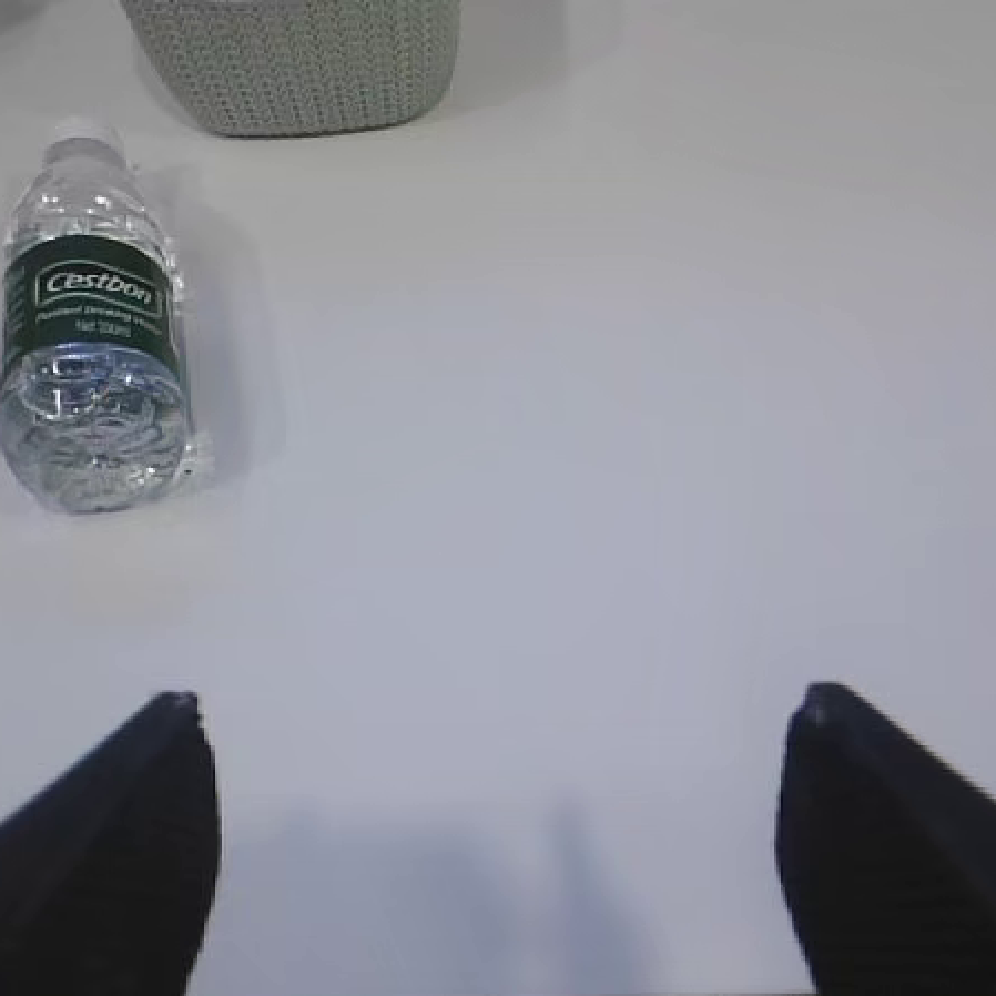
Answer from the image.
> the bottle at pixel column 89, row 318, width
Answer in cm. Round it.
Maybe 6 centimetres.
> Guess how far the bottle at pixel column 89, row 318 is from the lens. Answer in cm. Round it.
Roughly 37 centimetres from the viewpoint.
